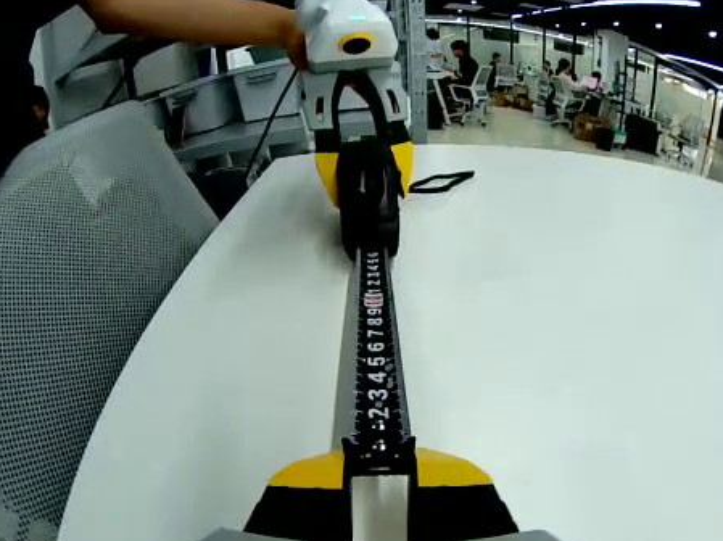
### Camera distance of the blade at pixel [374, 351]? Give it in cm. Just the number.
16.0

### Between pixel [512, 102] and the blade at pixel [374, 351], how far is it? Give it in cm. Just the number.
618.6

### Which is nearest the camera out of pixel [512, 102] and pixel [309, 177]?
pixel [309, 177]

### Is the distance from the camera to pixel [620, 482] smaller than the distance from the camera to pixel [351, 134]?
Yep.

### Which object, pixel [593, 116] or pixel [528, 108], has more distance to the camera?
pixel [528, 108]

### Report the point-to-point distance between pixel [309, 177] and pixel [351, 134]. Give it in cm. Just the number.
61.3

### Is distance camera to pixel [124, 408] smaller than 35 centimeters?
Yep.

